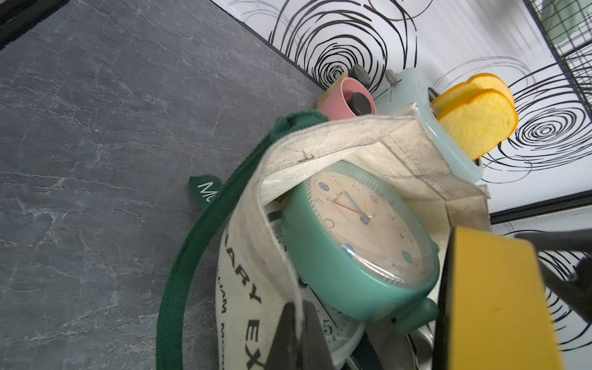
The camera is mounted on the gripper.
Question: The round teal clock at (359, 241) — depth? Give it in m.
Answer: About 0.152 m from the camera.

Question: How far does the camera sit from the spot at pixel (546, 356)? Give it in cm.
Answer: 9.9 cm from the camera.

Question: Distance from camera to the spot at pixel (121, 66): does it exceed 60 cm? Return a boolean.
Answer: false

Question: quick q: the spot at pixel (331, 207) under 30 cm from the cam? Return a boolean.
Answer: true

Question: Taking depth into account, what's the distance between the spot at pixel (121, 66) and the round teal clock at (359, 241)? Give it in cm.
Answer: About 33.2 cm, straight-line.

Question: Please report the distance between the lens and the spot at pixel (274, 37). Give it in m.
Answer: The spot at pixel (274, 37) sits about 0.480 m away.

